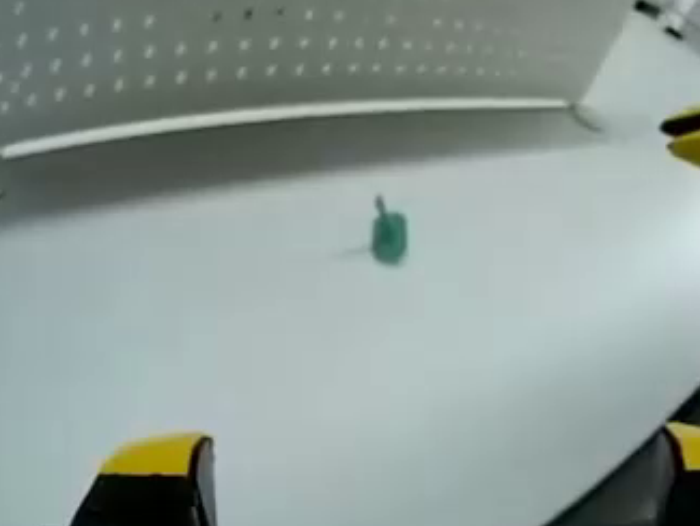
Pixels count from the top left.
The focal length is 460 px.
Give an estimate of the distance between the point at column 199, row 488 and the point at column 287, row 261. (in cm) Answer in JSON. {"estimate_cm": 22.3}
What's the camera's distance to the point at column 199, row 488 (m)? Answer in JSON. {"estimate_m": 0.086}
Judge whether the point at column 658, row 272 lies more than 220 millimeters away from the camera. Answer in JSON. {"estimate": true}
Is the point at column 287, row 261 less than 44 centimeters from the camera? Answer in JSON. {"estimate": true}
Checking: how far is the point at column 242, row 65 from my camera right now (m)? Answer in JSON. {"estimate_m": 0.347}
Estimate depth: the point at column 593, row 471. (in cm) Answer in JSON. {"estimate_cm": 23.4}
